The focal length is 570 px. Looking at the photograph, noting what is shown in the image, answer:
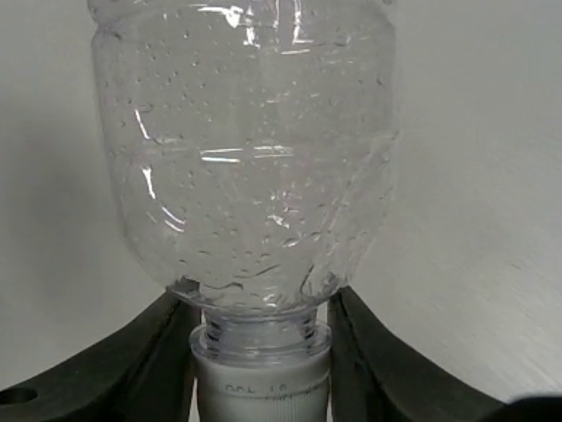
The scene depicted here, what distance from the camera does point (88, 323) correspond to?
0.46 meters

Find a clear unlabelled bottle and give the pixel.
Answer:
[241, 91]

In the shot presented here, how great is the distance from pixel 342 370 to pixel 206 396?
0.03 meters

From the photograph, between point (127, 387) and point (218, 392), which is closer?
point (127, 387)

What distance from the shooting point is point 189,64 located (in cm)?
10.6

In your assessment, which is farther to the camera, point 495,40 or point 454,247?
point 495,40

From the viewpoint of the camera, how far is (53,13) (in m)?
0.62

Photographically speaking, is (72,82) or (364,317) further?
(72,82)

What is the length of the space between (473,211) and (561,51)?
12.6 centimetres

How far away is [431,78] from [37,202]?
0.36m

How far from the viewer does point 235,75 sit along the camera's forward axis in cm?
10.3

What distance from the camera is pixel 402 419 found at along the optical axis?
0.200 ft

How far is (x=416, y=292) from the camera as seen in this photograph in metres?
0.37

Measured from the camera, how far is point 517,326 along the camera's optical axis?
33.8 cm

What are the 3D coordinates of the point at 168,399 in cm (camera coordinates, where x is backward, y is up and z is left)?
(-10.3, -3.4, 2.0)

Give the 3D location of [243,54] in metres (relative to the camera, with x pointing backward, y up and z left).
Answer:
(-0.103, 0.028, 0.007)

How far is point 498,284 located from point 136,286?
27.0 centimetres

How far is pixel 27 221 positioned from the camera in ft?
1.73
